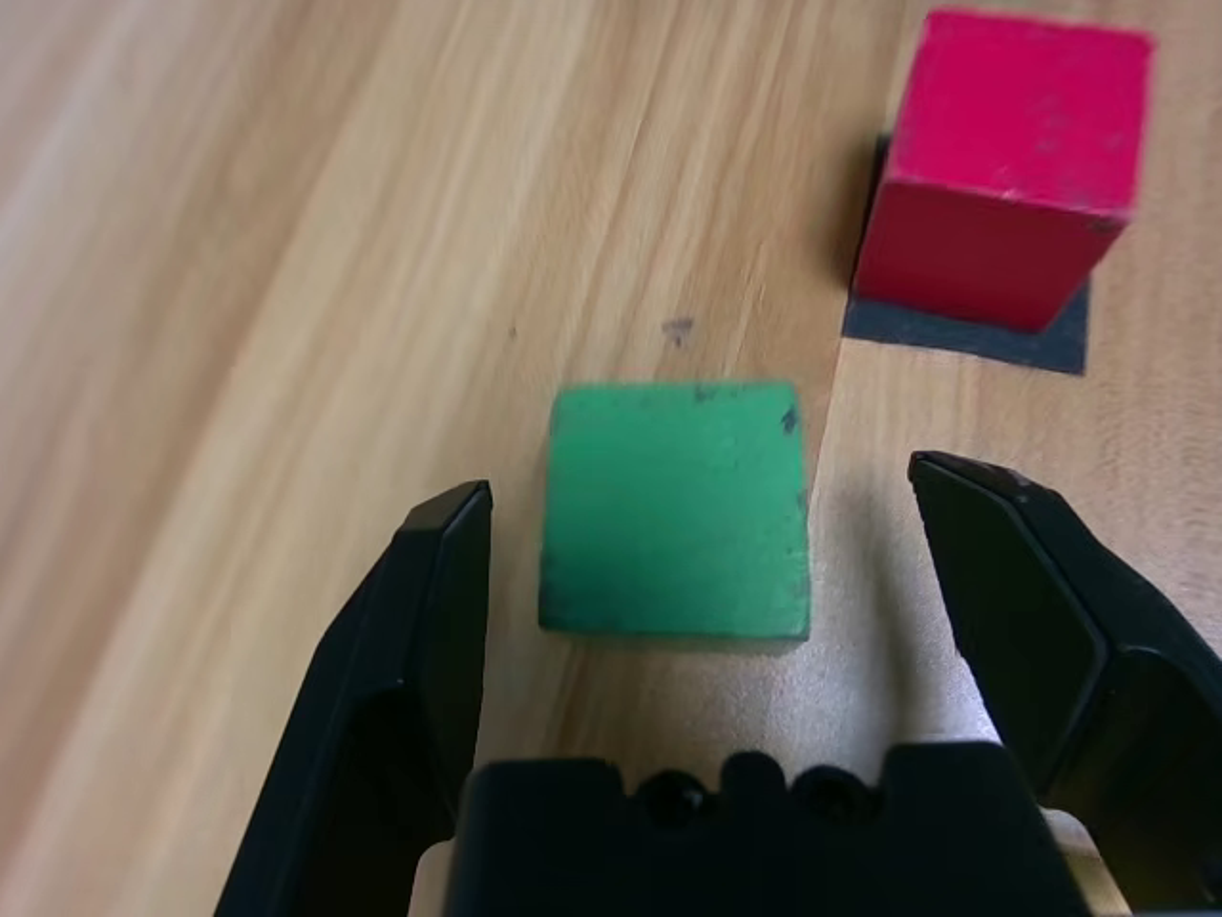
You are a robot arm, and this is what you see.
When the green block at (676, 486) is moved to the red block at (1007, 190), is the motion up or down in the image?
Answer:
up
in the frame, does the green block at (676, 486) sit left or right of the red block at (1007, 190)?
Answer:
left
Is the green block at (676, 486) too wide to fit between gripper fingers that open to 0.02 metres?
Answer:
Yes.
